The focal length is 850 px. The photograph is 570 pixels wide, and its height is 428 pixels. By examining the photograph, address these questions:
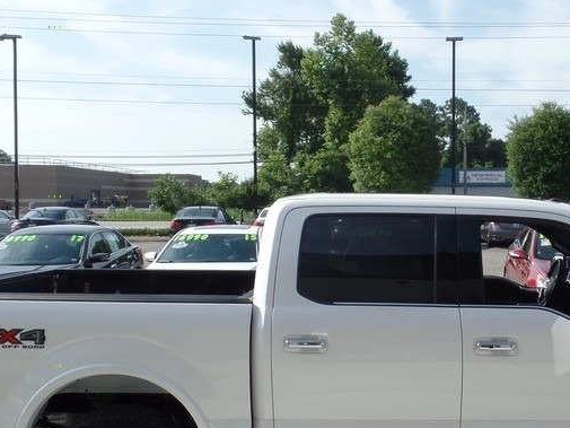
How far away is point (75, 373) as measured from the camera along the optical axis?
15.0 ft

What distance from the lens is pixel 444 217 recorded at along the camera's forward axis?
4620 mm

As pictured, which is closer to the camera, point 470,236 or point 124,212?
point 470,236

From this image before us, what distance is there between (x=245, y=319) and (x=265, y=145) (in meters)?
64.9

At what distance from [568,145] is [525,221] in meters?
34.3

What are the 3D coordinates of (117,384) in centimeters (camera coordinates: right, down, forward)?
(-89, 92, 473)

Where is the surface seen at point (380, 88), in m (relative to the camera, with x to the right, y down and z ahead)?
(7.26, -9.47, 64.16)

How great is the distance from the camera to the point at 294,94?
68.7 metres

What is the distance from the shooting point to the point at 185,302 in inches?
181

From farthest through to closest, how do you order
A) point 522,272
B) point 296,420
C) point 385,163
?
point 385,163 > point 522,272 > point 296,420

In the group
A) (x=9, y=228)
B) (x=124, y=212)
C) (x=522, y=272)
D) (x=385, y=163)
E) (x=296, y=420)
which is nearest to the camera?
(x=296, y=420)

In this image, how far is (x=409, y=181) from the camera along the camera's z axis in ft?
155

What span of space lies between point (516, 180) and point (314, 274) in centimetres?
3541

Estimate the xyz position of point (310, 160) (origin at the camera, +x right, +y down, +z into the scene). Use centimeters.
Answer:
(182, -361, 5836)

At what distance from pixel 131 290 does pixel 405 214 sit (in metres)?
2.33

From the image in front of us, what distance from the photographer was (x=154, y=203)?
60063 millimetres

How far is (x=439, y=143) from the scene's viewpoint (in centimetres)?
5054

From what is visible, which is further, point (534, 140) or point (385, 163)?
point (385, 163)

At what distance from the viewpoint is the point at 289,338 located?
441cm

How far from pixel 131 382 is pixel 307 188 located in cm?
5124

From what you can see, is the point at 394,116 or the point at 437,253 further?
the point at 394,116

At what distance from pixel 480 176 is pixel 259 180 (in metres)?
22.7

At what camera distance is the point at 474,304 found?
445 cm
